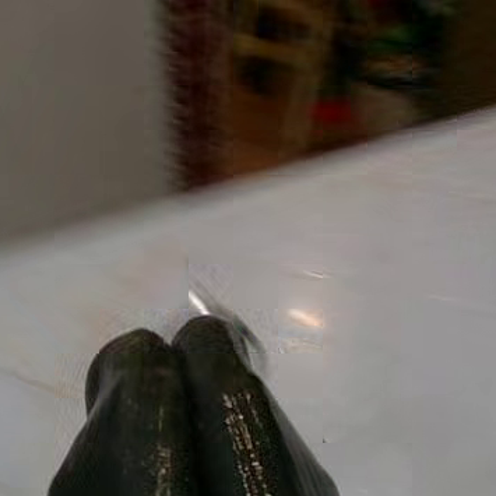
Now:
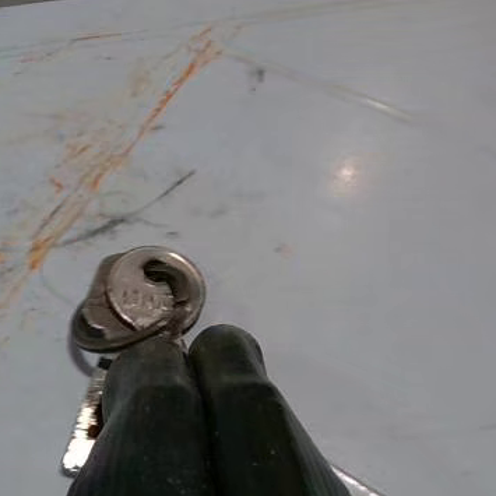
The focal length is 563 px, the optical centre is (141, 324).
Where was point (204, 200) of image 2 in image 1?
hidden
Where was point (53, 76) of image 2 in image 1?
[84, 275]
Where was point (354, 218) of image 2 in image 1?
[276, 327]
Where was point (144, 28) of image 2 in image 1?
[134, 240]
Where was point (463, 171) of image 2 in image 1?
[335, 293]
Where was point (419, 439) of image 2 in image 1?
[328, 429]
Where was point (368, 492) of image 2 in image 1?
hidden
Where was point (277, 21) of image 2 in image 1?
[214, 225]
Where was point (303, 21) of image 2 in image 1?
[230, 223]
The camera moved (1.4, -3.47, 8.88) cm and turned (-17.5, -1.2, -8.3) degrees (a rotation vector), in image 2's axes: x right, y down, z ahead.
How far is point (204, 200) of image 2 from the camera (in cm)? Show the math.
Same point in image 1: hidden, so can't triangulate
Depth ≈ 14.0 cm
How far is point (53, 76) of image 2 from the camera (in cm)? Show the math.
Same point in image 1: (84, 275)
Lens distortion: small
With the camera's turn undone = (84, 275) rotated by (17.5, 1.2, 8.3) degrees = (113, 84)
Parallax in x = 113 - 53 = 60 px
Pixels from centre = 113 - 141 = -28 px
Depth = (focal length * move right - pixels from centre * move ahead) / parallax = (563 * 1.4 - (-28) * 8.88) / 60 = (788.2 - (-248.64)) / 60 = 1036.84 / 60 = 17.3 cm
